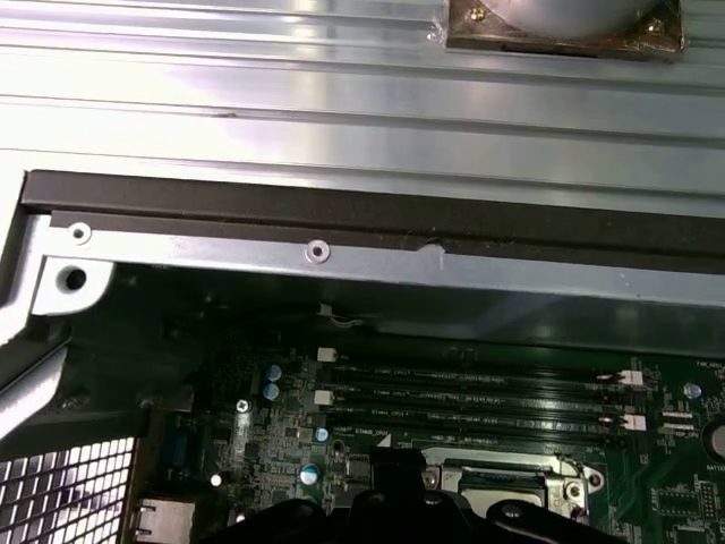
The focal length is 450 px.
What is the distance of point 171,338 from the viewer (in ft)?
0.50

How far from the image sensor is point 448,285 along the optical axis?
90 millimetres

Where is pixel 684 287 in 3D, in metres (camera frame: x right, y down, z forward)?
(0.065, 0.002, 0.089)

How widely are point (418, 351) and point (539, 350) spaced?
63 mm

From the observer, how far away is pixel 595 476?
0.716 feet

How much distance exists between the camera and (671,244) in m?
0.09

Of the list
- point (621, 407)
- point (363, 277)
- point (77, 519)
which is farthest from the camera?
point (621, 407)

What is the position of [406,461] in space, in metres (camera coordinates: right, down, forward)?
(0.014, 0.059, 0.144)

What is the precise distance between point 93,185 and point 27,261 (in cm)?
2.1

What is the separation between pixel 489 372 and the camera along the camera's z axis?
229 mm

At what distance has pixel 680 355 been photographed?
229 millimetres

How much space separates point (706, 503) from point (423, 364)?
0.15m

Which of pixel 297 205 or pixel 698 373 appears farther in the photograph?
pixel 698 373

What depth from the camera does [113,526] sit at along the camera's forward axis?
0.18 metres

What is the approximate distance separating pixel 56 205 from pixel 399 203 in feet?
0.24

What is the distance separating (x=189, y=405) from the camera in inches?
8.01

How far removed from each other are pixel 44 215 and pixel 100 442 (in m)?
0.10

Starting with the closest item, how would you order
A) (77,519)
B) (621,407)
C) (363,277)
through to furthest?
(363,277) < (77,519) < (621,407)

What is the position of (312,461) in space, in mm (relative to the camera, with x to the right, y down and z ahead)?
(-25, 91, 220)

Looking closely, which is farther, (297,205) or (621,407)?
(621,407)

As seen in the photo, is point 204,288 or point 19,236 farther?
point 204,288

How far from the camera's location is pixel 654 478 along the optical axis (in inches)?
8.56

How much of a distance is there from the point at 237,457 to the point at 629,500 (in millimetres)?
193
